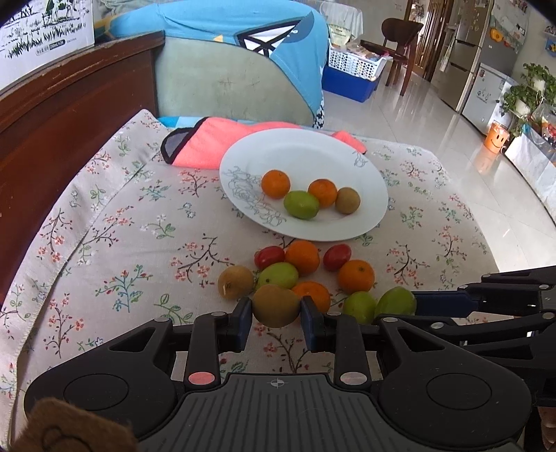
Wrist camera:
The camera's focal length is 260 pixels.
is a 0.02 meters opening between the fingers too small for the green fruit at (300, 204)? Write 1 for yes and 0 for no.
1
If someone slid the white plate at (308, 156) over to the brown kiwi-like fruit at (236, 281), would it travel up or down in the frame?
Down
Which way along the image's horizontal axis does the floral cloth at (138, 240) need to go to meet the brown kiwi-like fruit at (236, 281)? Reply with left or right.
Right
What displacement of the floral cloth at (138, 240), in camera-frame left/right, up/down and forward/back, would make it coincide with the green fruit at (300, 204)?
Right 0.159 meters, up 0.035 meters and forward 0.021 meters
